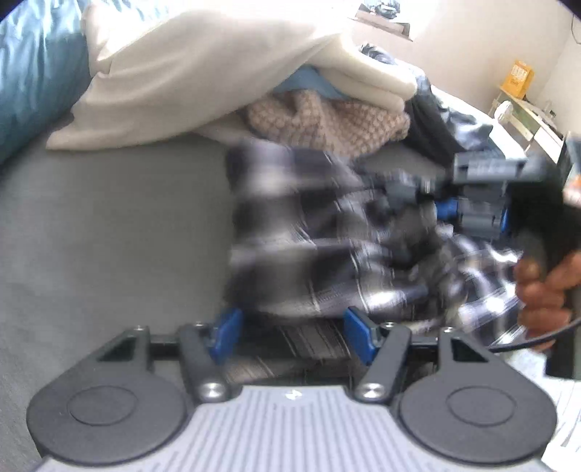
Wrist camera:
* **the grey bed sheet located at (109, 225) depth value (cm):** 22
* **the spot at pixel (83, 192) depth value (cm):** 23
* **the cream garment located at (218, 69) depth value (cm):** 24
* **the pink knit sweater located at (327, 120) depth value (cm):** 31
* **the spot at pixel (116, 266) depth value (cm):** 20
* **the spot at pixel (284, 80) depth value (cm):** 28
